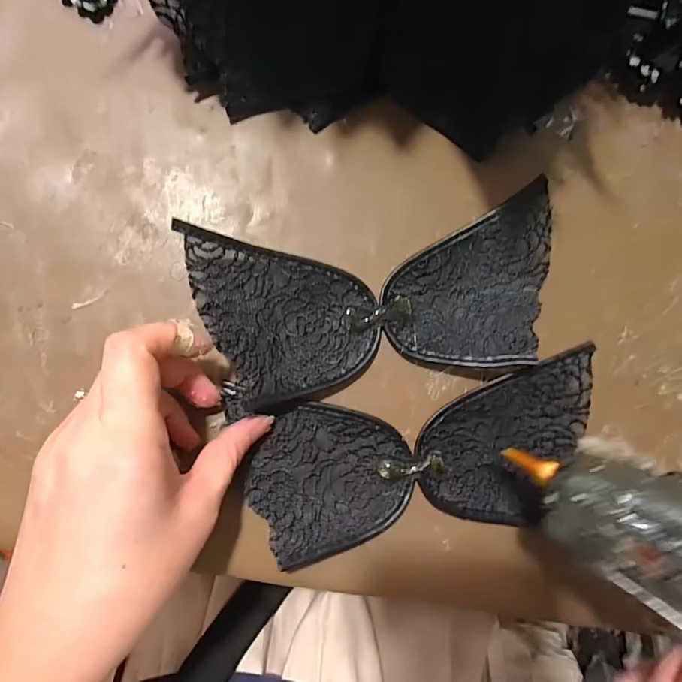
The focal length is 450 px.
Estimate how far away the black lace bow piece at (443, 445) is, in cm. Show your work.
Edges: (250, 499), (586, 426)
Real span ~ 19.1 cm
Span in the image = sqrt((586 - 250)**2 + (499 - 426)**2) = 344 px
Depth = focal length * real span / span in the image = 450 * 19.1 / 344 = 25.0 cm
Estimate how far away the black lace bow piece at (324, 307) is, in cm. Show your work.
Edges: (196, 310), (548, 268)
Real span ~ 19.7 cm
Span in the image = sqrt((548 - 196)**2 + (310 - 268)**2) = 354 px
Depth = focal length * real span / span in the image = 450 * 19.7 / 354 = 25.0 cm
